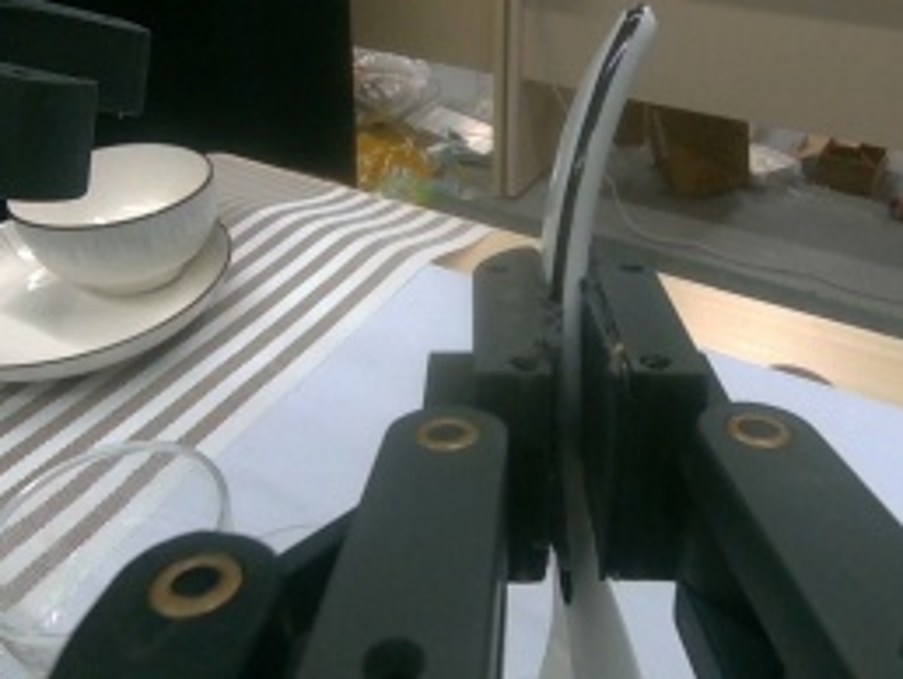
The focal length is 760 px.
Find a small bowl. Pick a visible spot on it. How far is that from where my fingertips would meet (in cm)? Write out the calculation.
Where the fingertips would meet: at (546, 305), depth ≈ 11.2 cm
Small bowl: at (117, 236), depth ≈ 41.3 cm
Forward = object depth − fingertip depth = 41.3 − 11.2 = 30.1 cm
Right of the fingertips ≈ -21.0 cm
Down from the fingertips ≈ -2.0 cm
Straight-line distance = √(forward² + right² + down²) = √(30.1² + (-21.0)² + (-2.0)²) = 36.8 cm
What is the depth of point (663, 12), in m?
1.596
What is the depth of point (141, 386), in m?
0.409
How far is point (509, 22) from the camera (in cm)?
176.1
